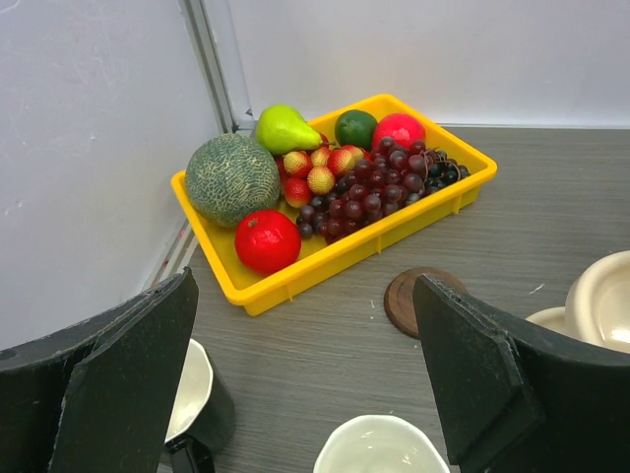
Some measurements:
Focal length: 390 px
Subtracting the camera distance of the netted green melon from that of the dark mug, is the result positive or negative?
Answer: Negative.
To bring the netted green melon within the gripper's grasp, should the gripper travel toward the camera image's left side?
Answer: Yes.
Comparing closeness to the camera, which of these claims is a mistake: the netted green melon is nearer or the dark mug is nearer?
Answer: The netted green melon is nearer.
Which way should the dark mug slide to get closer to the centre of the photo, right or left?
Answer: Right.
